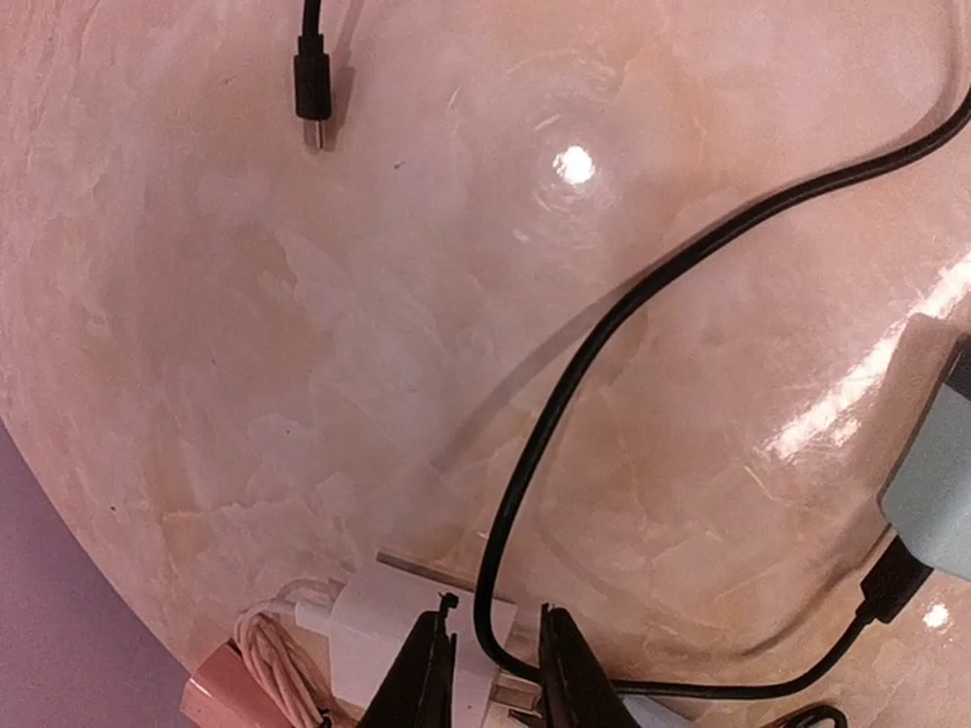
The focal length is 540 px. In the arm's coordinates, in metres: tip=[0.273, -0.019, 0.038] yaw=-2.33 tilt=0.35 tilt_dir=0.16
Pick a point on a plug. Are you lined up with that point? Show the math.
Plug: at (311, 64)
Spot straight below the gripper: (531, 542)
Offset right in the picture: about -0.044 m
Offset up in the picture: about 0.112 m
Picture right, in the arm's axes = (cos(yaw), sin(yaw)) = (cos(-2.33), sin(-2.33)) = (-0.688, -0.725)
Picture up, in the arm's axes = (-sin(yaw), cos(yaw)) = (0.725, -0.688)
Move = offset right * picture right + offset up * picture up = -0.044 * (-0.688, -0.725) + 0.112 * (0.725, -0.688) = (0.111, -0.045) m
Goal = tip + move = (0.273, -0.019) + (0.111, -0.045) = (0.384, -0.064) m
Distance to move = sqrt(0.111^2 + (-0.045)^2) = 0.120 m
Lined up (within 0.02 m)? 0.120 >= 0.02, so no
